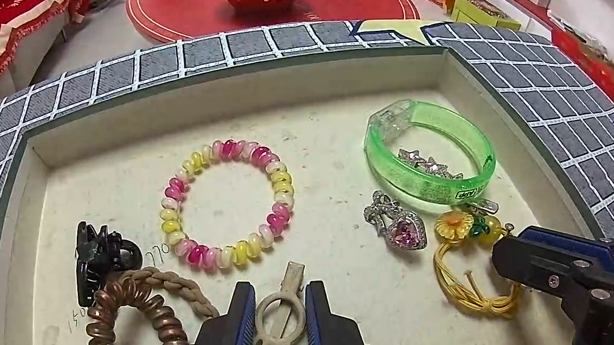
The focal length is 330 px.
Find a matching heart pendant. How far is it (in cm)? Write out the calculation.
Location: (403, 229)
Endpoints: (386, 241), (406, 209)
Size in the image = sqrt((406 - 386)**2 + (241 - 209)**2) = 38 px
Real size ~ 1.7 cm
Distance from the camera = focal length * real size / size in the image = 330 * 1.7 / 38 = 14.8 cm
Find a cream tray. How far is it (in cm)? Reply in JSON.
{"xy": [225, 78], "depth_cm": 17.4}
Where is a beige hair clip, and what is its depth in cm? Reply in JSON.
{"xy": [278, 333], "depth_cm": 12.0}
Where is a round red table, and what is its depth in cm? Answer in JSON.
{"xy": [184, 8], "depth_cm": 58.8}
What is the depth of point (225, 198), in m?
0.159
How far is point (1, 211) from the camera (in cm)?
12.3
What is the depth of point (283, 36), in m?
0.262
